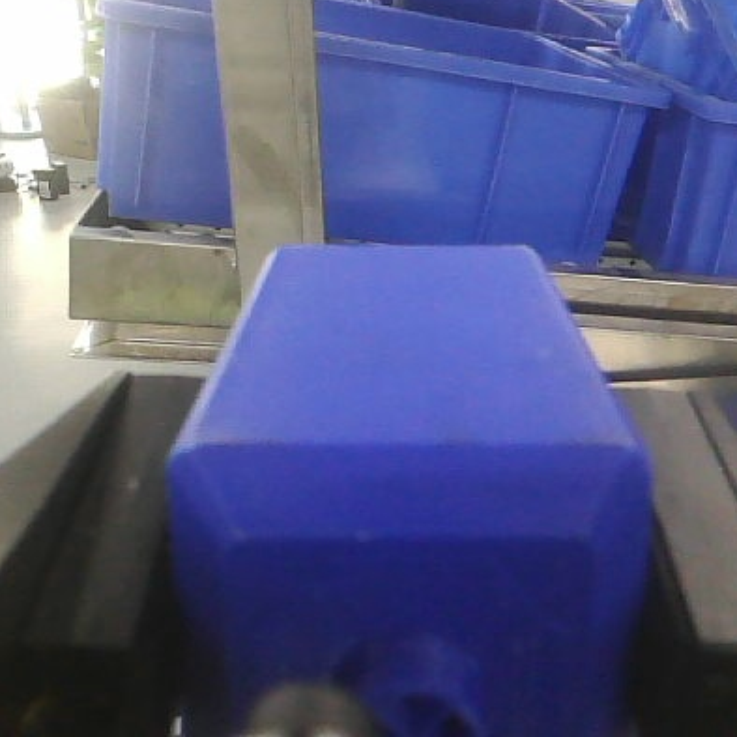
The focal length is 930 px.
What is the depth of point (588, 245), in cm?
78.9
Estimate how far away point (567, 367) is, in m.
0.09
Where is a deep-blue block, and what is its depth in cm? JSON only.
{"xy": [410, 464], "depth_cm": 7.7}
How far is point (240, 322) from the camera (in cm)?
11.0
